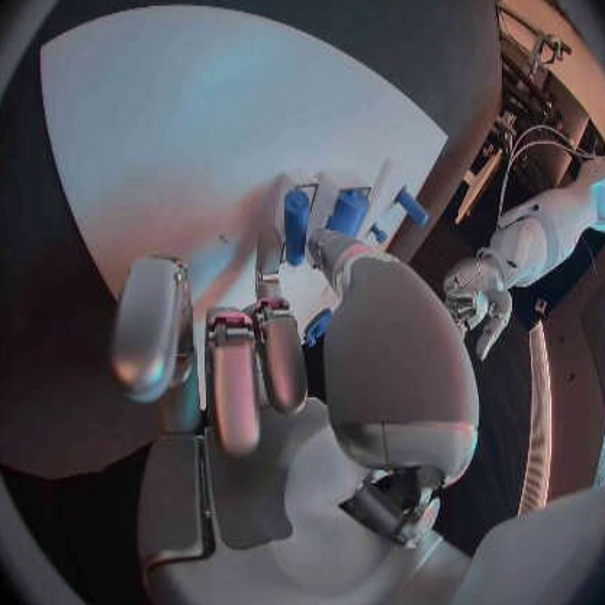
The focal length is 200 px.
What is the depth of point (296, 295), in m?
0.238
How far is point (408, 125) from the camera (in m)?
0.150
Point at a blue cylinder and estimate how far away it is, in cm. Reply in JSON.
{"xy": [351, 208], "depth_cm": 13.2}
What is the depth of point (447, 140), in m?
0.224
